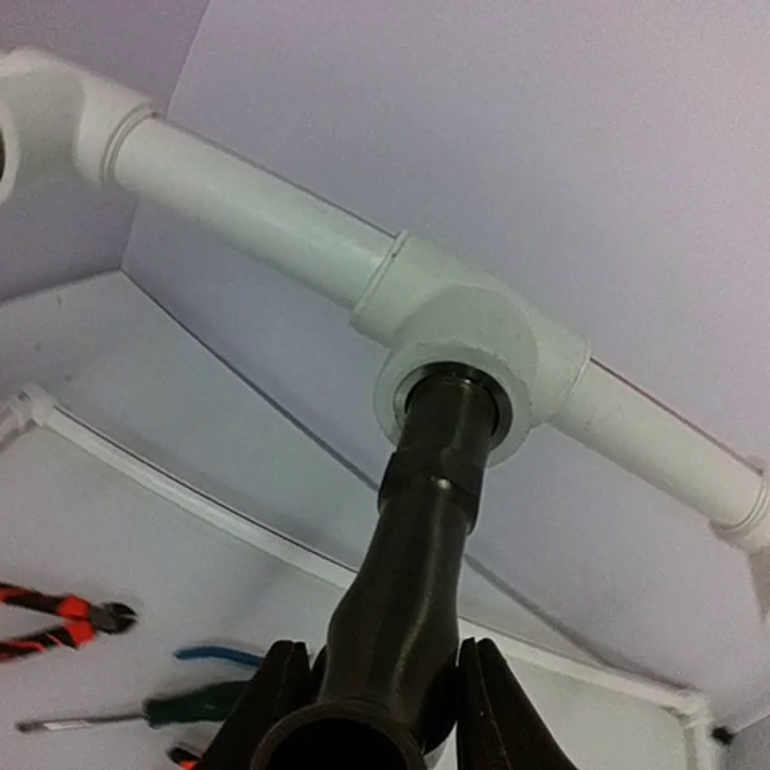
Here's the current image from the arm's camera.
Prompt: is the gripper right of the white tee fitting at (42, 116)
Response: yes

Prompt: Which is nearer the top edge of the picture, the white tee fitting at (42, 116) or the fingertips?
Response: the white tee fitting at (42, 116)

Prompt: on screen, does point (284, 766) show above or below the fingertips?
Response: below

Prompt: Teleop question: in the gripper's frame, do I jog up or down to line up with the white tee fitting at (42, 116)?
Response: up

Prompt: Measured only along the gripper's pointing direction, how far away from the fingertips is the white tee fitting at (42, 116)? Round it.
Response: 0.08 m

